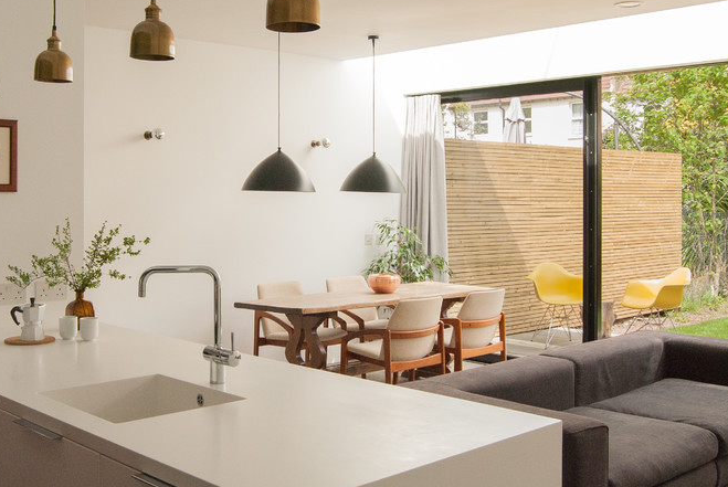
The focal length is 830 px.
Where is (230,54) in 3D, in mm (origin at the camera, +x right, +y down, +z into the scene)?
(-1103, -1559, 6764)

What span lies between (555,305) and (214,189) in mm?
3115

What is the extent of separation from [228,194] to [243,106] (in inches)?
29.9

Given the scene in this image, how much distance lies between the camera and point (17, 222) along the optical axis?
11.9 ft

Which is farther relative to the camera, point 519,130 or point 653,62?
point 519,130

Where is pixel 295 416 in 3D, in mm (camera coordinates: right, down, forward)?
(-176, 443, 2144)

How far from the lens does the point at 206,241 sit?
6692 mm

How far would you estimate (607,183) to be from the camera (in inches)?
275

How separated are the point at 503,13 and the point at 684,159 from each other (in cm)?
204

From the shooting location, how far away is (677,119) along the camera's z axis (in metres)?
6.64

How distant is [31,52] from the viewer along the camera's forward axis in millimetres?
3622

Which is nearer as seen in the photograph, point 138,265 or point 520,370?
point 520,370

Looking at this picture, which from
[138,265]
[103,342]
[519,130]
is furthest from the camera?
[519,130]

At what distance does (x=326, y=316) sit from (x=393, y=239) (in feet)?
7.33

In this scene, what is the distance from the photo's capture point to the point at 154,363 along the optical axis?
2.83m

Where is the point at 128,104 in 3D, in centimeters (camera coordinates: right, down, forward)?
(-176, -104, 612)

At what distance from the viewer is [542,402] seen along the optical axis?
4309 millimetres

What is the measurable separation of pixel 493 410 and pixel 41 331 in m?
1.84

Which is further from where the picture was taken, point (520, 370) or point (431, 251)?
point (431, 251)

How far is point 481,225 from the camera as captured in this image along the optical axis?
26.0ft

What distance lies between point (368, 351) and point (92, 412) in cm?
351

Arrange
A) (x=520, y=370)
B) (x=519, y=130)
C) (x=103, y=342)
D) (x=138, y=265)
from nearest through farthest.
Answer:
1. (x=103, y=342)
2. (x=520, y=370)
3. (x=138, y=265)
4. (x=519, y=130)

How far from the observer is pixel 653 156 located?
22.2 ft
